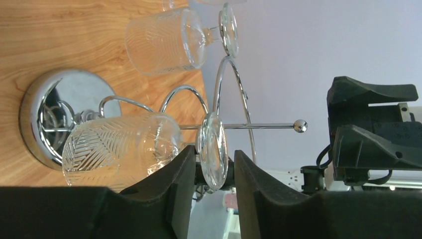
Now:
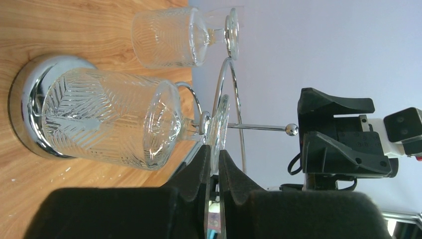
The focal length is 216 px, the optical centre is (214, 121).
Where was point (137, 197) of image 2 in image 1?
on the gripper
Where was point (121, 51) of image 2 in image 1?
[116, 54]
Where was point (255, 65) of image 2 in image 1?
[265, 39]
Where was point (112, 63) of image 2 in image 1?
[109, 69]
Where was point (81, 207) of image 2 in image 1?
on the gripper
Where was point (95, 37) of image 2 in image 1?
[84, 46]
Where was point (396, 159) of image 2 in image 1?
out of view
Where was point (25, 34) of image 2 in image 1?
[6, 62]
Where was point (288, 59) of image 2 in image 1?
[302, 28]
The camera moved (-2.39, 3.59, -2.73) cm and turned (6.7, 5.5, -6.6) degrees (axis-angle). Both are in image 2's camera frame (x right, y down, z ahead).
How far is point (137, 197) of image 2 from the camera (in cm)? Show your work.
Same point in image 1: it moves with the camera, so can't triangulate
Estimated depth: about 3.2 cm
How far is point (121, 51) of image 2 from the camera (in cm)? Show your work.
Same point in image 1: (116, 54)
Lens distortion: small
Without the rotation = (116, 54) rotated by (-6.7, -5.5, 6.6) degrees = (101, 66)
Disparity in x = 101 - 121 = -20 px
Pixels from centre = 101 - 214 = -113 px
Depth = (focal length * move right - pixels from centre * move ahead) / disparity = (216 * (-2.39) - (-113) * (-2.73)) / (-20) = (-516.24 - 308.49) / (-20) = -824.73 / (-20) = 41.2 cm
